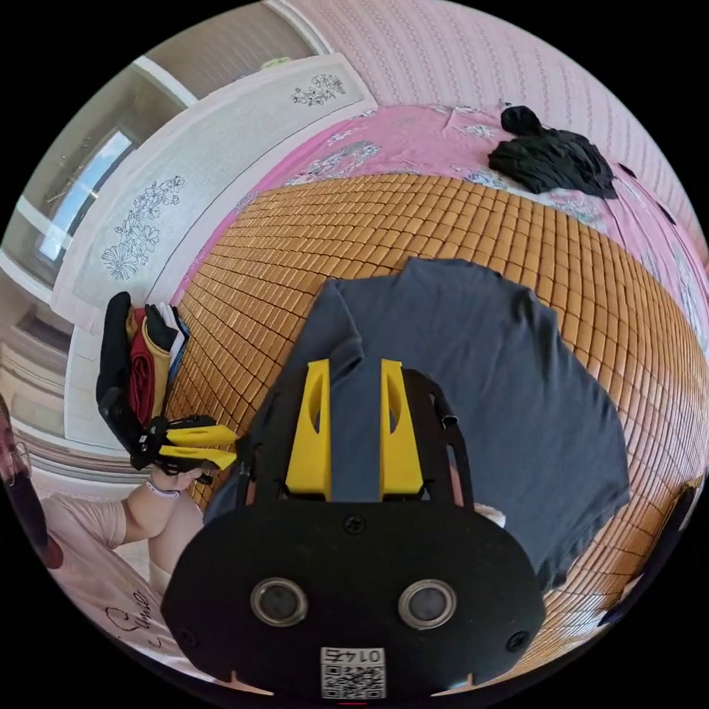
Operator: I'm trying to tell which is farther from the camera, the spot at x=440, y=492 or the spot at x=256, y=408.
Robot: The spot at x=256, y=408.
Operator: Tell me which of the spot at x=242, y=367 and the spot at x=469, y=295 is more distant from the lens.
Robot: The spot at x=242, y=367.
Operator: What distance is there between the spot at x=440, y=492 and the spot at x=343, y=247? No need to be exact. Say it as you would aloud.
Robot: Three hundred fifty-seven millimetres.
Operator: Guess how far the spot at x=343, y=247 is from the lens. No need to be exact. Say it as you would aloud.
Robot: Three hundred twenty-one millimetres.
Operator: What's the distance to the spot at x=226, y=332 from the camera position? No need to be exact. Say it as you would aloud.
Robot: Three hundred eighty millimetres.
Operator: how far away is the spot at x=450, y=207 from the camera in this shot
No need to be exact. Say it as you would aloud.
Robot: Two hundred seventy-five millimetres.
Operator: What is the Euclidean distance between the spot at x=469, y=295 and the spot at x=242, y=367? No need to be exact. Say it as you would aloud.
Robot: Three hundred fifty-eight millimetres.
